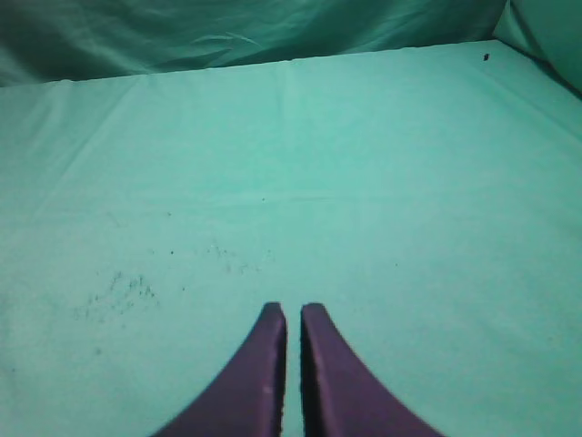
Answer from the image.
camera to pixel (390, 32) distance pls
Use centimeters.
67.0 centimeters
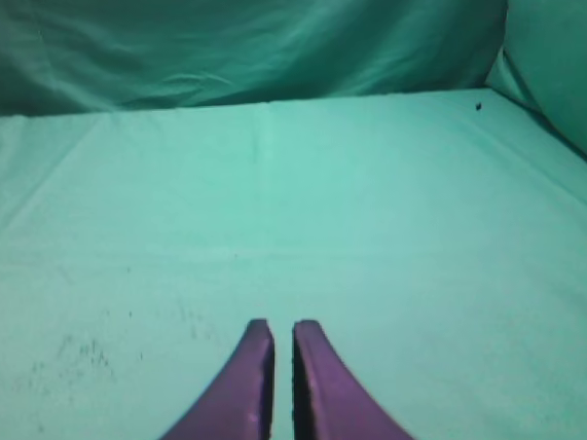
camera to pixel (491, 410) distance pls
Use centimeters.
27.7 centimeters
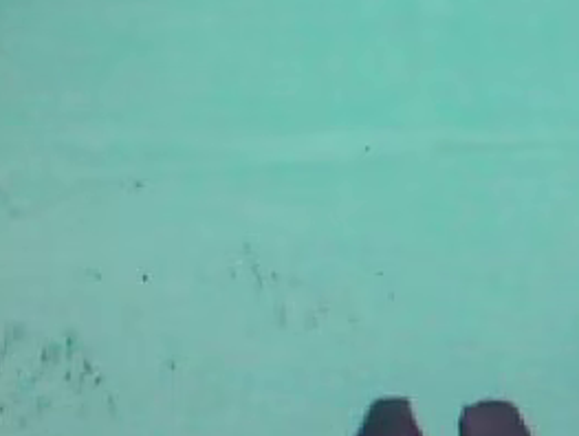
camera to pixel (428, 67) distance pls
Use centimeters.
43.4 centimeters
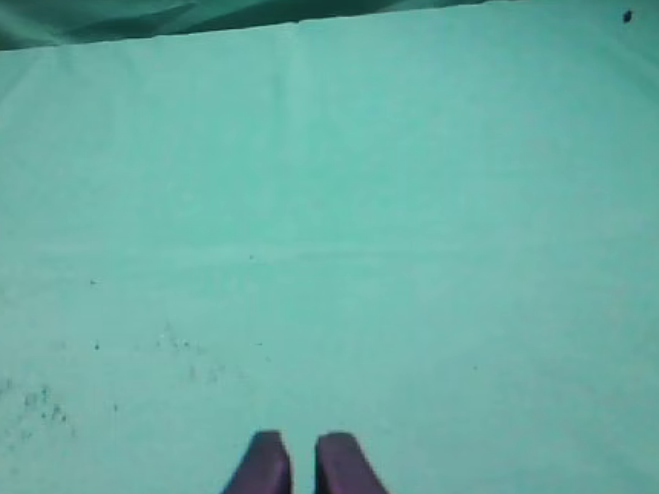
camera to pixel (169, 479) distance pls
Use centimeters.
28.7 centimeters
